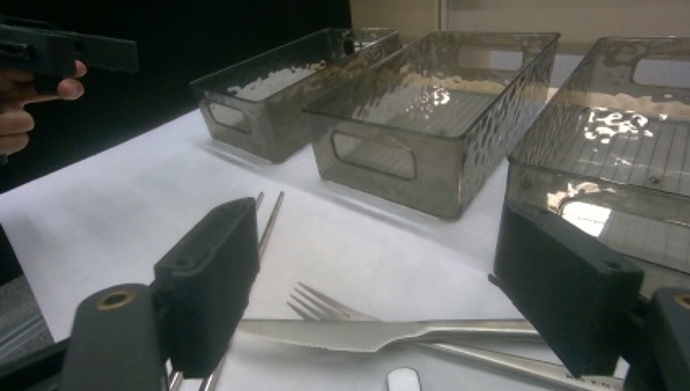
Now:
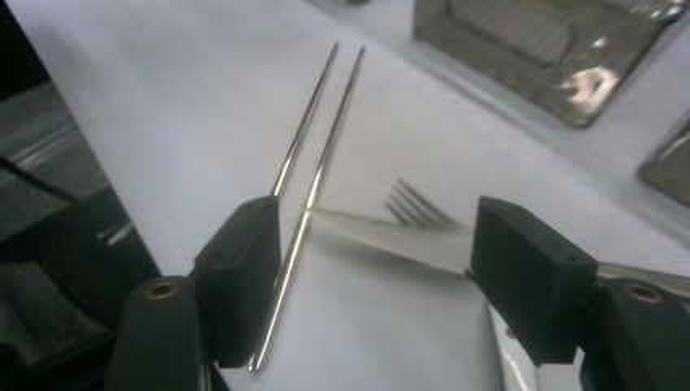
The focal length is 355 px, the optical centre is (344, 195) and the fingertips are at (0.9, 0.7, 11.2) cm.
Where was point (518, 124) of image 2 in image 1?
[405, 226]
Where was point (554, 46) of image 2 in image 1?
[407, 166]
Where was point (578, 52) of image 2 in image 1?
[423, 167]
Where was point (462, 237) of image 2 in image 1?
[366, 322]
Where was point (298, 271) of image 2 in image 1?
[220, 382]
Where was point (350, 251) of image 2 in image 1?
[267, 355]
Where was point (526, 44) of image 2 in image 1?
[391, 168]
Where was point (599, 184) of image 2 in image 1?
[472, 260]
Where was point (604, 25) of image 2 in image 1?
[427, 145]
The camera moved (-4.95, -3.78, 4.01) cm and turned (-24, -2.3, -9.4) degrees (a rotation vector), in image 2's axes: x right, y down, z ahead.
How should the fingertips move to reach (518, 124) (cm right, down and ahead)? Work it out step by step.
In image 1: (405, 226)
Lens distortion: small
With the camera's turn undone = (405, 226) rotated by (24, 2.3, 9.4) degrees = (430, 85)
Disparity in x = 430 − 518 = -88 px
Pixels from centre = 430 − 344 = 86 px
Depth = (focal length × move right − pixels from centre × move ahead) ÷ disparity = (355 × (-4.95) − 86 × 4.01) ÷ (-88) = (-1757.25 − 344.86) ÷ (-88) = -2102.11 ÷ (-88) = 23.9 cm
Right of the camera = (x − centre x) × depth ÷ focal length = (518 − 344) × 23.9 ÷ 355 = 11.7 cm
Down from the camera = (y − centre y) × depth ÷ focal length = (124 − 195) × 23.9 ÷ 355 = -4.8 cm
Offset = (right, down, depth) − fingertips = (11.7, -4.8, 23.9) − (0.9, 0.7, 11.2) = (10.8, -5.5, 12.7) cm
Between the fingers? no
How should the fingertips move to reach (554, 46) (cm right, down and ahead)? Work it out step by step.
In image 1: (407, 166)
Lens distortion: small
With the camera's turn undone = (407, 166) rotated by (24, 2.3, 9.4) degrees = (449, 15)
Disparity in x = 449 − 554 = -105 px
Pixels from centre = 449 − 344 = 105 px
Depth = (focal length × move right − pixels from centre × move ahead) ÷ disparity = (355 × (-4.95) − 105 × 4.01) ÷ (-105) = (-1757.25 − 421.05) ÷ (-105) = -2178.3 ÷ (-105) = 20.7 cm
Right of the camera = (x − centre x) × depth ÷ focal length = (554 − 344) × 20.7 ÷ 355 = 12.2 cm
Down from the camera = (y − centre y) × depth ÷ focal length = (46 − 195) × 20.7 ÷ 355 = -8.7 cm
Offset = (right, down, depth) − fingertips = (12.2, -8.7, 20.7) − (0.9, 0.7, 11.2) = (11.3, -9.4, 9.5) cm
Between the fingers? no
